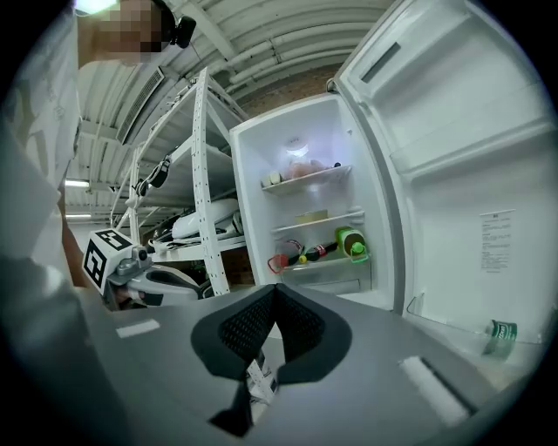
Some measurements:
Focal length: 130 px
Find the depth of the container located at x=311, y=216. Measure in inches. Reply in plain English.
Looking through the camera, the container located at x=311, y=216 is about 22.4 in away.

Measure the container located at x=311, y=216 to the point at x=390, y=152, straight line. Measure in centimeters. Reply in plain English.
Taking depth into account, the container located at x=311, y=216 and the point at x=390, y=152 are 38.3 cm apart.

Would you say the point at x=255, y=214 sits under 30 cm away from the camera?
No.

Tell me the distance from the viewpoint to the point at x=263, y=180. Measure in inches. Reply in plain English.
Relative to the camera, the point at x=263, y=180 sits at a depth of 23.3 in.

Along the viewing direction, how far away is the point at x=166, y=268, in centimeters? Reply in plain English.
The distance between the lens and the point at x=166, y=268 is 18.8 cm.

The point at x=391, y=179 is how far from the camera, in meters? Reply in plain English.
The point at x=391, y=179 sits 0.251 m from the camera.

